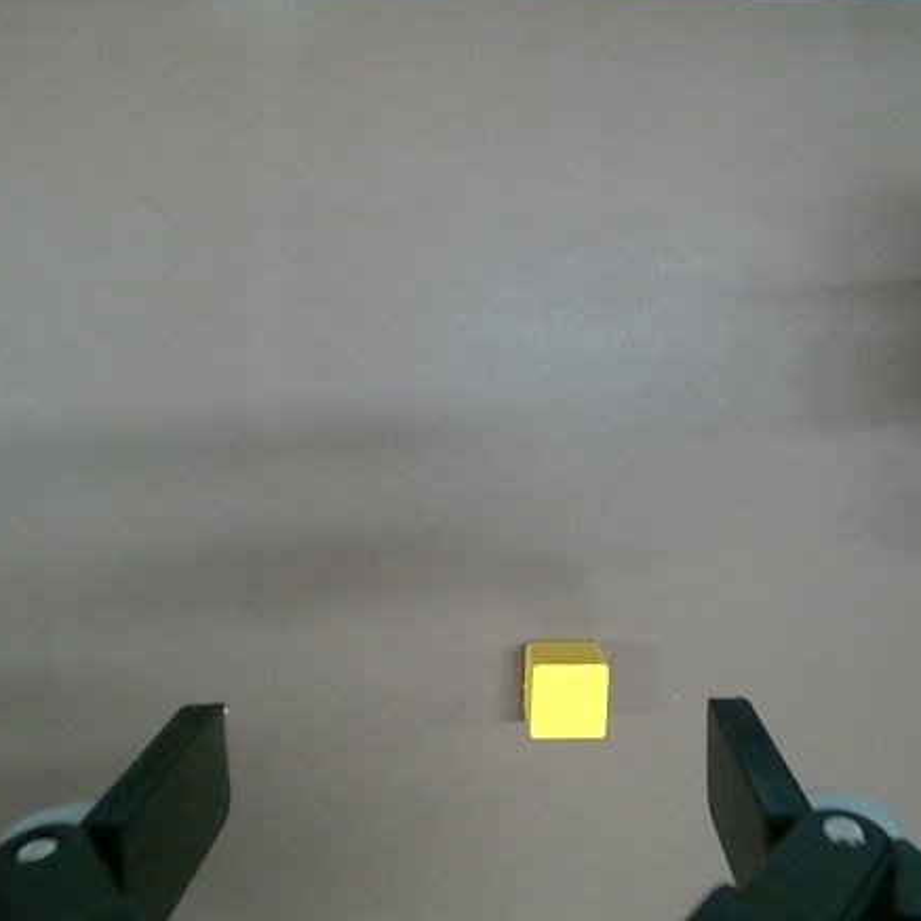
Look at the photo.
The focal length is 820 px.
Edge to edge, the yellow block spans 0.053 metres.
